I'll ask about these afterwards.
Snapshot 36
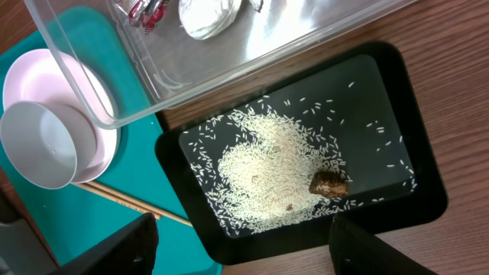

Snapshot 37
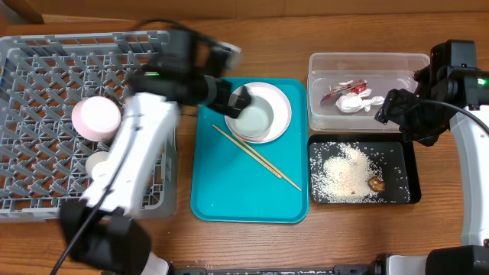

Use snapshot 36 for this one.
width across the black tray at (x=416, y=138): 274 mm
